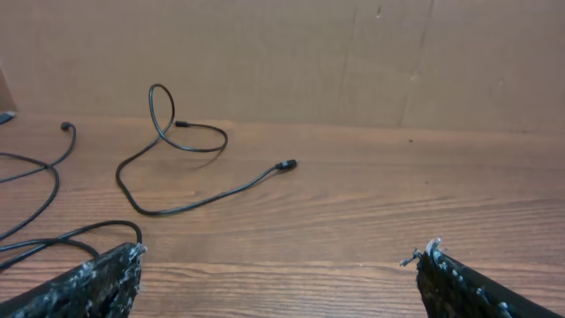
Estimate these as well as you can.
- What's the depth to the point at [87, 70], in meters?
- 0.557 meters
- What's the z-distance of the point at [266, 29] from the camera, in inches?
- 21.2 inches
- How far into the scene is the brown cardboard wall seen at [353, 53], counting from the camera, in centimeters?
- 56.6 centimeters
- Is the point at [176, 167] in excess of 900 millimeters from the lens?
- No
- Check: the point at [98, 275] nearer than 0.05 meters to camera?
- No
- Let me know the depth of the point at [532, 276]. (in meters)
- 0.306 meters
